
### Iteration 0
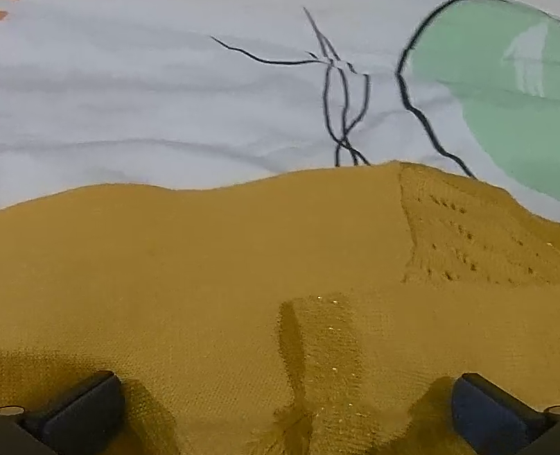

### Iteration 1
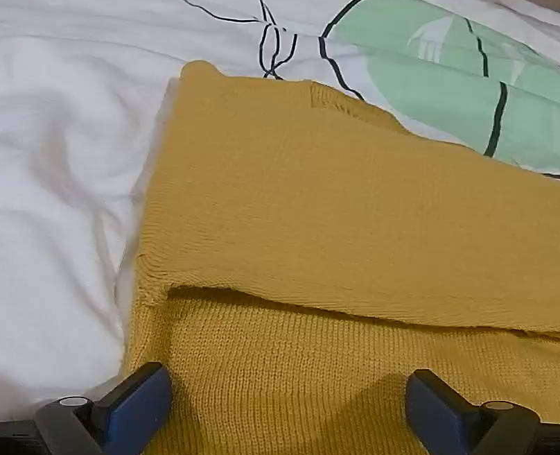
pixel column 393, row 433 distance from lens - 0.124 meters
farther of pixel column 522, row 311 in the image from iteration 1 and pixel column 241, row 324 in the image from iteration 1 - pixel column 522, row 311 in the image from iteration 1
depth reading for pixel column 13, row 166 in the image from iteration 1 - 0.168 meters
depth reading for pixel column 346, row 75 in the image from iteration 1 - 0.309 meters
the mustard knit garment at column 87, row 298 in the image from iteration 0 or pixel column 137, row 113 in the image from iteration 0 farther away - pixel column 137, row 113 in the image from iteration 0
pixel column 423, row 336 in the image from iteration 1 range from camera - 0.149 meters
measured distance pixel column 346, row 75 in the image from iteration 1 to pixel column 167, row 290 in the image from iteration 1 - 0.216 meters
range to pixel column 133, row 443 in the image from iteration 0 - 0.115 meters
